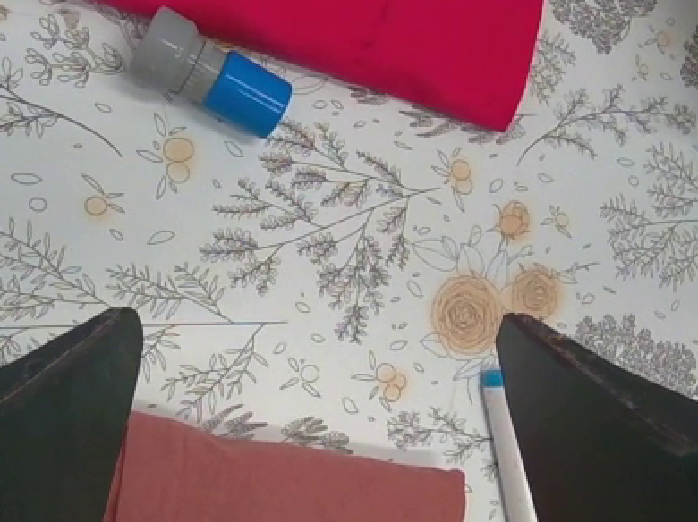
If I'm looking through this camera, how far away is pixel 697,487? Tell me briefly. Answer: From where the picture was taken, pixel 697,487 is about 0.074 m away.
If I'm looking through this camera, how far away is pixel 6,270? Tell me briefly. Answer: From where the picture was taken, pixel 6,270 is about 0.270 m away.
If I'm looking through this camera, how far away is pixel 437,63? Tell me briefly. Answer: From where the picture was taken, pixel 437,63 is about 0.333 m away.
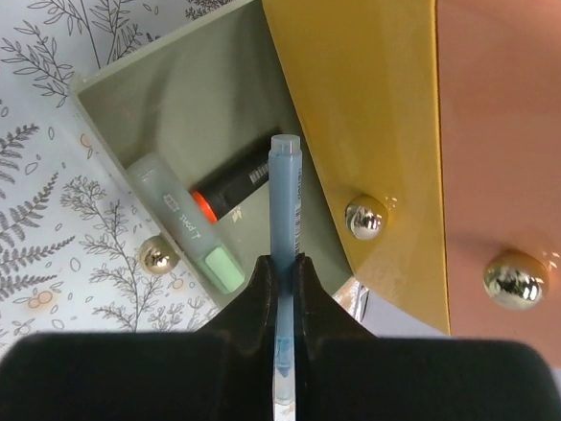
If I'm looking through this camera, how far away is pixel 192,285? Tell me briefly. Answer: From where the picture was taken, pixel 192,285 is about 0.318 m away.
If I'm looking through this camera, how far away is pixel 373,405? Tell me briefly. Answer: From where the picture was taken, pixel 373,405 is about 0.029 m away.
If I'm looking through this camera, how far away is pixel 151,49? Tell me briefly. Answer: From where the picture was taken, pixel 151,49 is about 0.137 m away.
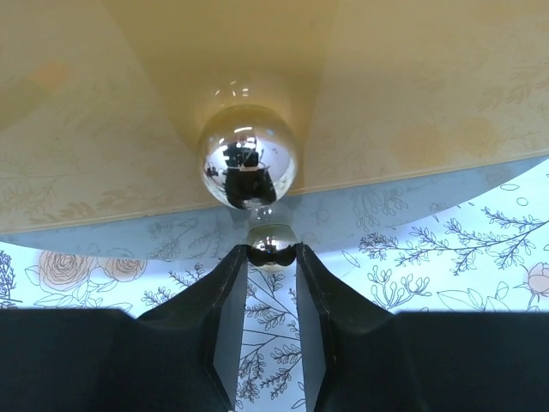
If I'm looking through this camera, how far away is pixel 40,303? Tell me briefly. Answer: From where the picture was taken, pixel 40,303 is about 0.208 m away.
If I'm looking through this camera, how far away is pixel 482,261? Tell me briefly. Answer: From where the picture was taken, pixel 482,261 is about 0.195 m away.
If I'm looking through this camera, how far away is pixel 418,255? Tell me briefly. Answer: From where the picture was taken, pixel 418,255 is about 0.200 m away.
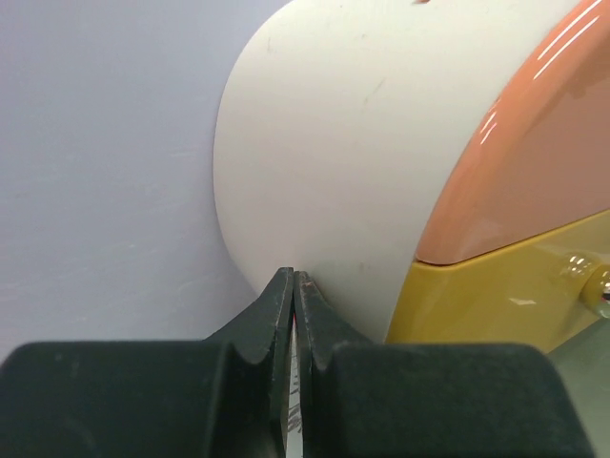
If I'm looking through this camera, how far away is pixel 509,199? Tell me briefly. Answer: From where the picture was taken, pixel 509,199 is about 0.095 m away.
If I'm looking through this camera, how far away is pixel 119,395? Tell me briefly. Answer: From where the picture was taken, pixel 119,395 is about 0.031 m away.
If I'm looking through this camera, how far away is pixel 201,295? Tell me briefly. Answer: From where the picture was taken, pixel 201,295 is about 0.271 m away.
